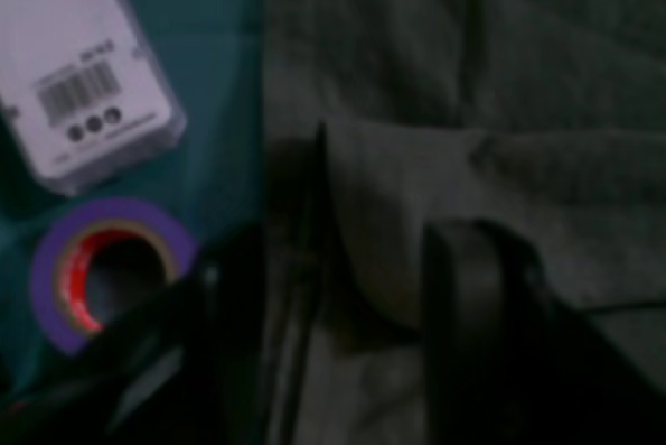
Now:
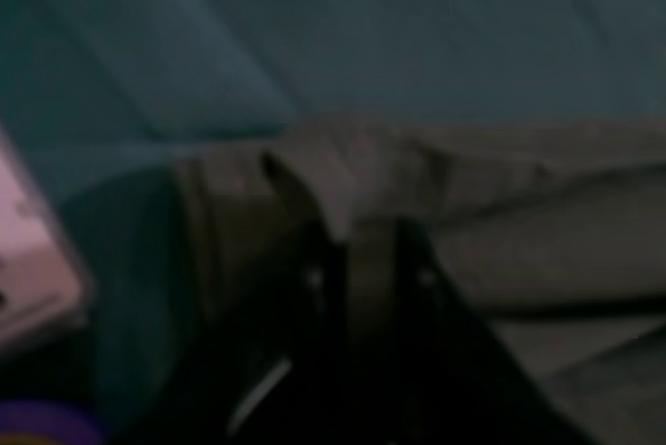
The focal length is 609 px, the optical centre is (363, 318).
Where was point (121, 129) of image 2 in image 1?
[214, 7]
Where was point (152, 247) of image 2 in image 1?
[231, 94]
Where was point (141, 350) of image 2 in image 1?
[217, 173]
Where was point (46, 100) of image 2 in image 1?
out of view
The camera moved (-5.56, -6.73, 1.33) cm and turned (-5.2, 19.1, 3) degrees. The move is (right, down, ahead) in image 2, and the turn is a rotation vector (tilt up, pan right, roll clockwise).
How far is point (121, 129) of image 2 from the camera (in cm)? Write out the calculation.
In image 1: (214, 7)
Lens distortion: small
With the camera's turn undone = (214, 7) rotated by (5.2, -19.1, -3) degrees = (-71, -111)
Disparity in y = -111 − 129 = -240 px
Pixels from centre = -111 − 318 = -429 px
Depth = (focal length × move down − pixels from centre × move ahead) / disparity = (609 × (-6.73) − (-429) × 1.33) / (-240) = (-4098.57 − (-570.57)) / (-240) = -3528 / (-240) = 14.7 cm
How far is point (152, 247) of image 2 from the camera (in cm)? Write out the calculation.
In image 1: (231, 94)
Lens distortion: small
With the camera's turn undone = (231, 94) rotated by (5.2, -19.1, -3) degrees = (-36, 3)
Disparity in y = 3 − 247 = -244 px
Pixels from centre = 3 − 318 = -315 px
Depth = (focal length × move down − pixels from centre × move ahead) / disparity = (609 × (-6.73) − (-315) × 1.33) / (-244) = (-4098.57 − (-418.95)) / (-244) = -3679.62 / (-244) = 15.1 cm
